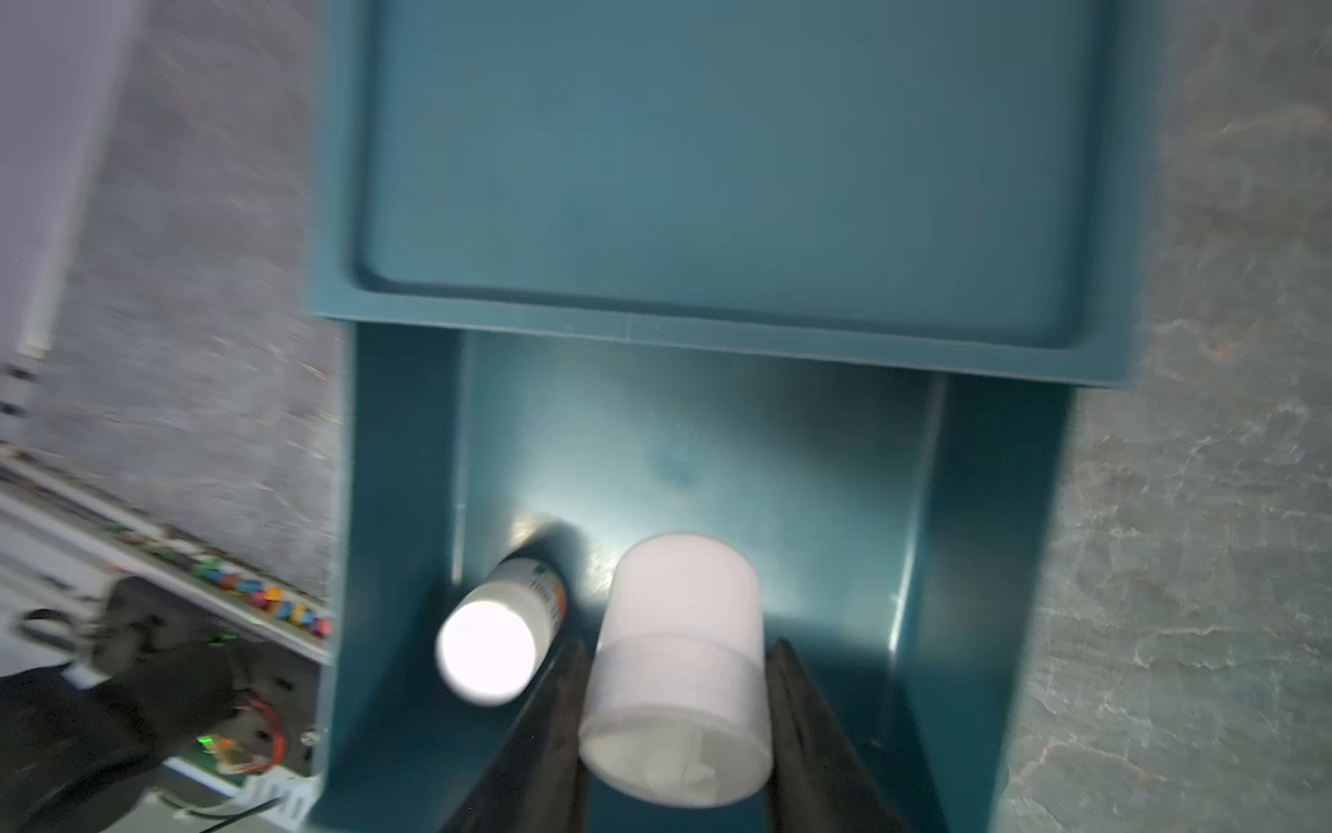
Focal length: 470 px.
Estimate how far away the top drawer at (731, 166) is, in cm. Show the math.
Physical size ≈ 17.7 cm
Edge pixels: (323, 140), (1141, 193)
Apparent size = sqrt((1141 - 323)^2 + (193 - 140)^2) = 820 px
Distance = focal length * physical size / apparent size = 470 * 17.7 / 820 = 10.1 cm
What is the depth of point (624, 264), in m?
0.104
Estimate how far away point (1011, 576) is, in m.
0.126
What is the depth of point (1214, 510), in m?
0.310
